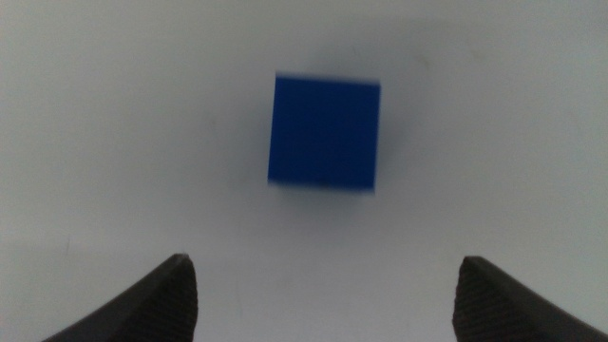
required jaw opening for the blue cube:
4.8 cm
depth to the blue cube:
19.6 cm
